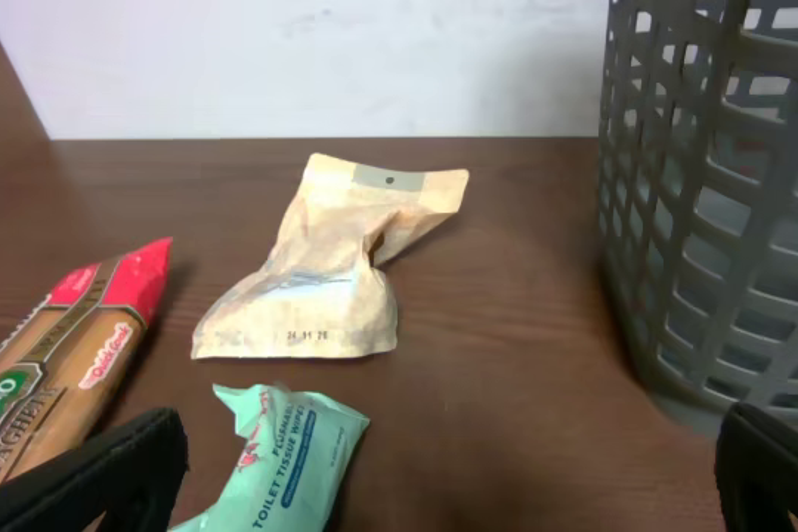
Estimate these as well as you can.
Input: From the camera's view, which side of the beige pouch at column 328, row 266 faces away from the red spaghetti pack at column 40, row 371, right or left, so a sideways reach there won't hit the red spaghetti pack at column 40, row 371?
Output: right
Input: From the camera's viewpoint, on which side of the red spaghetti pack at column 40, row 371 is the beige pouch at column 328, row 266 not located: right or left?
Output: left
